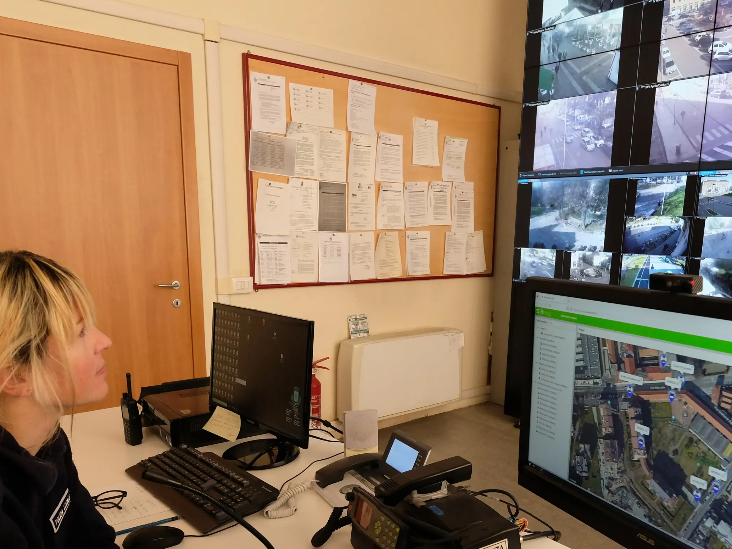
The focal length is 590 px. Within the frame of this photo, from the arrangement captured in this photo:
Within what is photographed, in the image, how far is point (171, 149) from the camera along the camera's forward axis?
2.93 m

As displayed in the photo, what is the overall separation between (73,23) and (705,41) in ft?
9.31

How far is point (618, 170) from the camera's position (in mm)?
3223

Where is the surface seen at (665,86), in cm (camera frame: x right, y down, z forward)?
(155, -96, 301)

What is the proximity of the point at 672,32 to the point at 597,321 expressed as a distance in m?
2.79

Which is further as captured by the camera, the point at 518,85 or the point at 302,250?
the point at 518,85

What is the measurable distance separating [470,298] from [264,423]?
9.31ft

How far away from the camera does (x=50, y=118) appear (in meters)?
2.66

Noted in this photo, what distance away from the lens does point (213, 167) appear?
3044 mm

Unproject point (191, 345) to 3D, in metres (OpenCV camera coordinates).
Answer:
(-0.85, 0.37, 3.02)

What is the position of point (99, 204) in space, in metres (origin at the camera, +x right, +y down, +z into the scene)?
(-1.15, -0.29, 2.77)

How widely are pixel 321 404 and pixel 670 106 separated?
8.25 ft

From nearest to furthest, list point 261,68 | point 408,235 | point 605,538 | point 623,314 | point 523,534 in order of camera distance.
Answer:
1. point 623,314
2. point 523,534
3. point 605,538
4. point 261,68
5. point 408,235

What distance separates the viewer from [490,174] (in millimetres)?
4157

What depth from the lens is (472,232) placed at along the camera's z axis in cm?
410

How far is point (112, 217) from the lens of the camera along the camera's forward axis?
2.80 meters

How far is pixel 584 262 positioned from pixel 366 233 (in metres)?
1.32

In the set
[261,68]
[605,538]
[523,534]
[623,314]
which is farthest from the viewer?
[261,68]

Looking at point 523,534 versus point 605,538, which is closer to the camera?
point 523,534

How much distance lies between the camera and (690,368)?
0.71 meters

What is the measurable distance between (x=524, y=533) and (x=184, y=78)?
8.45ft

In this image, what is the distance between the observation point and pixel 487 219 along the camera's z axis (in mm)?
4186

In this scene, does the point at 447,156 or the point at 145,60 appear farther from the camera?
the point at 447,156
